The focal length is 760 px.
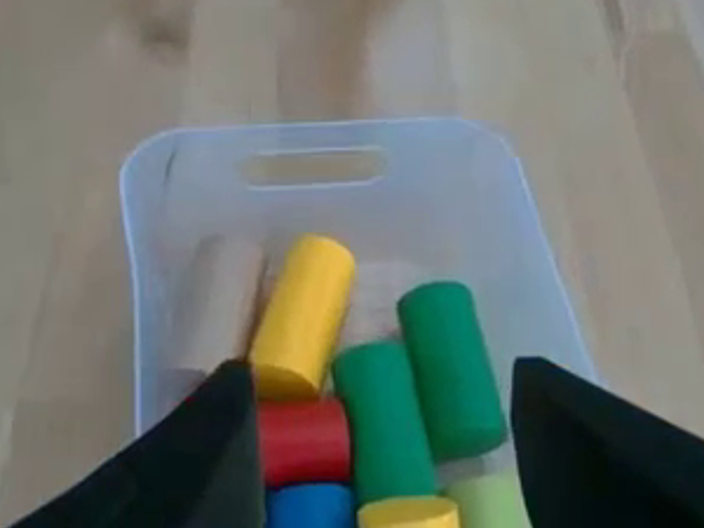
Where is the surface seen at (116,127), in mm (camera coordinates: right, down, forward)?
(-115, -66, 367)

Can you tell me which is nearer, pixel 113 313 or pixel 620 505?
pixel 620 505

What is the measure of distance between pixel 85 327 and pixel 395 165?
0.141 meters

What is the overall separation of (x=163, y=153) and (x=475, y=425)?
5.68 inches

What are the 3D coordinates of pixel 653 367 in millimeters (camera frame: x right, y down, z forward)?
(127, 44, 327)

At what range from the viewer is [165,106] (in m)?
0.379

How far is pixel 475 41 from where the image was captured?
1.424 ft

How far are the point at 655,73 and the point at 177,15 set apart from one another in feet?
0.882

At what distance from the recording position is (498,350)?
0.302 m

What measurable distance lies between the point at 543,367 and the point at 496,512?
0.163 meters

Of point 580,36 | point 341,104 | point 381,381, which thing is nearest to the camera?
point 381,381

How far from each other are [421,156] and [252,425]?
0.199m

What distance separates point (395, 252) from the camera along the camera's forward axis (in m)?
0.328

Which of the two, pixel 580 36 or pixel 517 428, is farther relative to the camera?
pixel 580 36

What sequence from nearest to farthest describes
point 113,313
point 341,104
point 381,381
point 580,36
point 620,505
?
point 620,505 < point 381,381 < point 113,313 < point 341,104 < point 580,36

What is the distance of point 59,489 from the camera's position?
0.267 m

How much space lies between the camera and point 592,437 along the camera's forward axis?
0.081m

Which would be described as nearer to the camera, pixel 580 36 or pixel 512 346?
pixel 512 346

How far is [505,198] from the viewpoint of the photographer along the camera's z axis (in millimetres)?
280

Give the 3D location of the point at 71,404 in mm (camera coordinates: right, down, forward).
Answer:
(-108, 54, 286)

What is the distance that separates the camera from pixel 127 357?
11.82 inches

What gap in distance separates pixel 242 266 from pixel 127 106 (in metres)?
0.134

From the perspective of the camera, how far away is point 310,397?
0.895 ft
